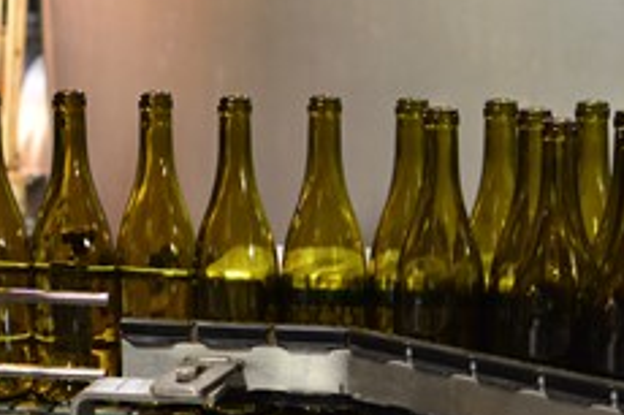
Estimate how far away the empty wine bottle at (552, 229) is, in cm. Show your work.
Edge pixels: (565, 120), (545, 362)
True size ≈ 21.3 cm
Apparent size = √((565 - 545)² + (362 - 120)²) = 243 px
Focal length ≈ 1930 px
Depth = focal length · true size / apparent size = 1930 · 21.3 / 243 = 169.2 cm
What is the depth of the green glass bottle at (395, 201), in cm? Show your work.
Edge pixels: (416, 98), (376, 327)
True size ≈ 21.8 cm
Apparent size = √((416 - 376)² + (327 - 98)²) = 232 px
Depth = focal length · true size / apparent size = 1930 · 21.8 / 232 = 181.4 cm
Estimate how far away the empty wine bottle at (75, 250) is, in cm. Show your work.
Edge pixels: (64, 91), (79, 366)
True size ≈ 27.0 cm
Apparent size = √((79 - 64)² + (366 - 91)²) = 275 px
Depth = focal length · true size / apparent size = 1930 · 27.0 / 275 = 189.5 cm
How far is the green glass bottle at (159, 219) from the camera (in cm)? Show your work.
Edge pixels: (155, 91), (155, 318)
True size ≈ 22.2 cm
Apparent size = 318 - 91 = 227 px
Depth = focal length · true size / apparent size = 1930 · 22.2 / 227 = 188.7 cm
